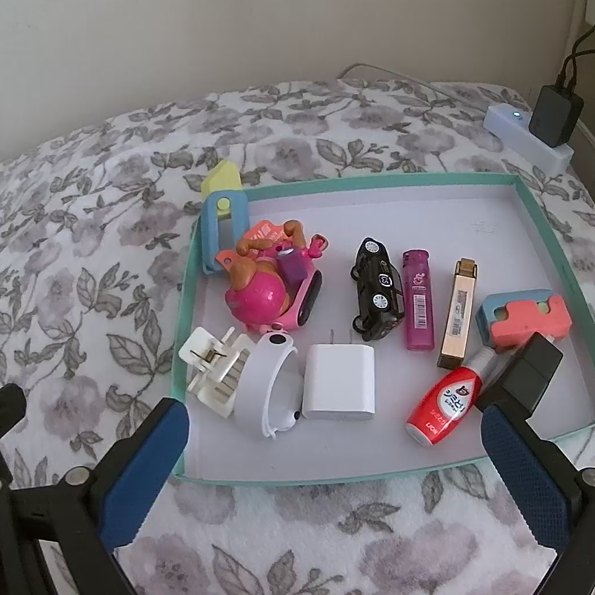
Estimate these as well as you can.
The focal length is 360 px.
Prompt: Viewing this image upside down (turned, not mirrored), which side of the red-and-white tube is the hot-pink toy scooter on, left or right? Return JSON.
Response: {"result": "right"}

Prompt: To place a cup beside the hot-pink toy scooter on the side away from the red-and-white tube, should it go left or right of the hot-pink toy scooter in the image? Return JSON.
Response: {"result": "left"}

Prompt: Is the magenta lighter closer to the left or right edge of the photo? Return JSON.
Response: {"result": "right"}

Prompt: If the robot turned its wrist camera as little as possible so that the magenta lighter ended up dead centre, would it turn right or left? Return JSON.
Response: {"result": "right"}

